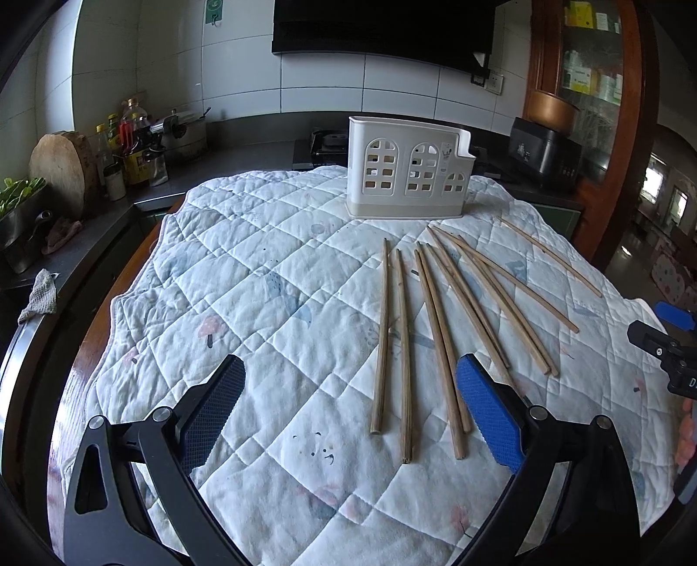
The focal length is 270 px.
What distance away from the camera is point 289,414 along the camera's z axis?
0.165 m

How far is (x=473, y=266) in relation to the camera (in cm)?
30.3

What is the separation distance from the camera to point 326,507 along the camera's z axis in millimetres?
118

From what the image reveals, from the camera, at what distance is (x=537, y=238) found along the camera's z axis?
0.390 m

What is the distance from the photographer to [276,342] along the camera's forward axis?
0.697 feet

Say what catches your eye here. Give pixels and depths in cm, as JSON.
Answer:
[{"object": "quilt", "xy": [244, 279], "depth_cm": 27.2}, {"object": "caddy", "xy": [407, 174], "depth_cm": 34.8}]

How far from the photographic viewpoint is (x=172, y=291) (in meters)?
0.250

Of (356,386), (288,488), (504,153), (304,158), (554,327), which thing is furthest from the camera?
(504,153)

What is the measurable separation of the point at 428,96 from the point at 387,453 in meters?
1.235

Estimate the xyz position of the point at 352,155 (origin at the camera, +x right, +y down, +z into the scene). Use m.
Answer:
(0.001, -0.173, 0.339)

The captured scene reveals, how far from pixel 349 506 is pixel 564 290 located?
35.7 centimetres

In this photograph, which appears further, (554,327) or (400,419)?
(554,327)

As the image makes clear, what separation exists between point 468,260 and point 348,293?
163 mm

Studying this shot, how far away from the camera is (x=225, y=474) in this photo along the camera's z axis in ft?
0.408

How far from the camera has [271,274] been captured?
280mm

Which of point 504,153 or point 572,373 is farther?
point 504,153

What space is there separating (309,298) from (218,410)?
0.176 m

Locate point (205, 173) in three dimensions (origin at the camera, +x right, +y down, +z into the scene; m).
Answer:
(-0.411, -0.304, 0.634)
